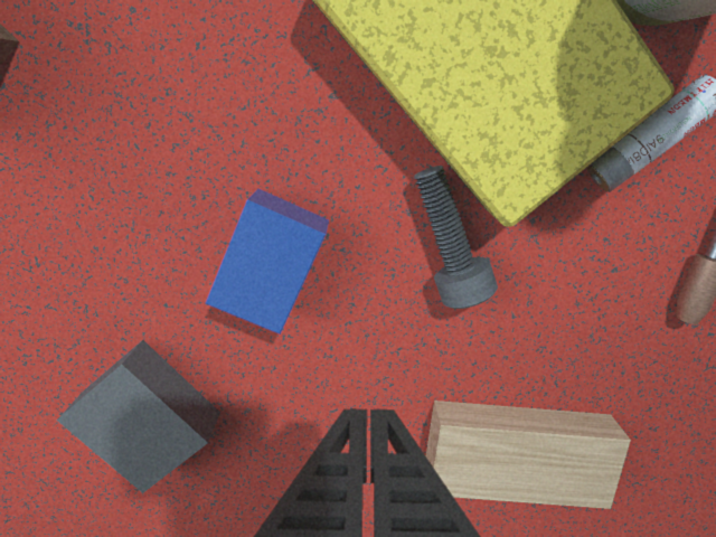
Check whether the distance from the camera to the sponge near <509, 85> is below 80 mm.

no

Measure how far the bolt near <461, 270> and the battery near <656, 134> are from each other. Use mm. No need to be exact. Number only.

85

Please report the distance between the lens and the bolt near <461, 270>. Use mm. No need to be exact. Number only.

211

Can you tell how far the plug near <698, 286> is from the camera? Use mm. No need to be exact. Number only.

219

